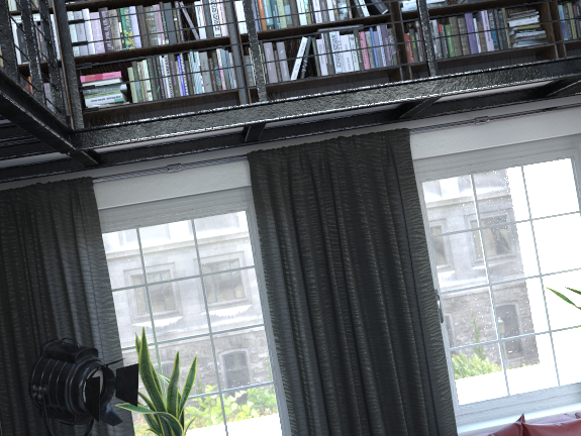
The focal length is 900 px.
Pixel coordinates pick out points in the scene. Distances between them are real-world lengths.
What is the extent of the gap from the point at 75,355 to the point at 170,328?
3.43ft

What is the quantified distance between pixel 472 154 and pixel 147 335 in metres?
2.20

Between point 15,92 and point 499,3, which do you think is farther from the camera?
point 499,3

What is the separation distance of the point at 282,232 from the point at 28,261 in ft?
4.56

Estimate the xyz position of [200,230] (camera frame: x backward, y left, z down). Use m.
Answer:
(-5.22, 0.52, 0.07)

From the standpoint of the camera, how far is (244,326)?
522 centimetres

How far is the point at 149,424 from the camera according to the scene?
5.05 metres

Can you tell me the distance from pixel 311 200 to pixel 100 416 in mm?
1675

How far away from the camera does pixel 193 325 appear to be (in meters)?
5.20

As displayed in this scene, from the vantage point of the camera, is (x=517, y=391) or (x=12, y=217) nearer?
(x=12, y=217)

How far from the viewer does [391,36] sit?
4934mm

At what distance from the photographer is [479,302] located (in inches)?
211

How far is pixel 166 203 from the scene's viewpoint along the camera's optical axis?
5.19m

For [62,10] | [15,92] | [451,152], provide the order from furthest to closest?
[451,152]
[62,10]
[15,92]

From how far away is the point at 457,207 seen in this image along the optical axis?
5.36m

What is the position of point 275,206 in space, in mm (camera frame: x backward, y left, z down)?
(-5011, 84, -65)

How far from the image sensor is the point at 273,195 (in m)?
5.01

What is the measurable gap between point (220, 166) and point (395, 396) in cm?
163

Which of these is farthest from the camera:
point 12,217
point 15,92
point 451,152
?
point 451,152

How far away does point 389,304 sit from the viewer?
5.07 metres

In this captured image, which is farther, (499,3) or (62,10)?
(499,3)

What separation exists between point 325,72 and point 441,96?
830mm

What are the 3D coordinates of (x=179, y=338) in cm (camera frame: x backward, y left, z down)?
(-517, 64, 69)
